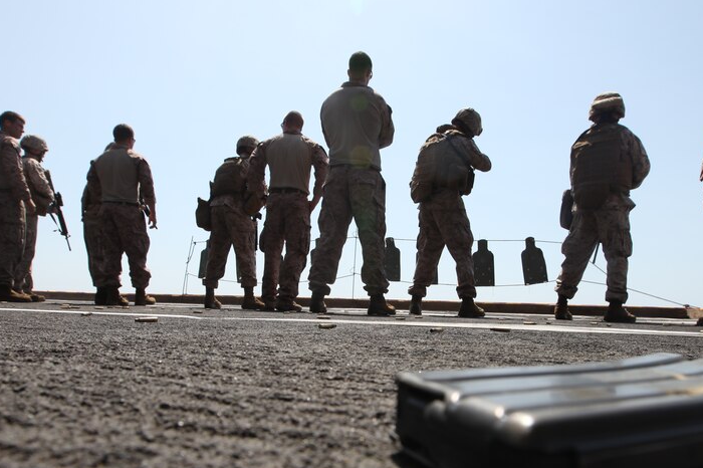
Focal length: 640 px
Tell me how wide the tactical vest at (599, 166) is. 0.4 m.
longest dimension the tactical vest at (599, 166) 0.6 m.
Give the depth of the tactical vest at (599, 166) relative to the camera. 4.6 m.
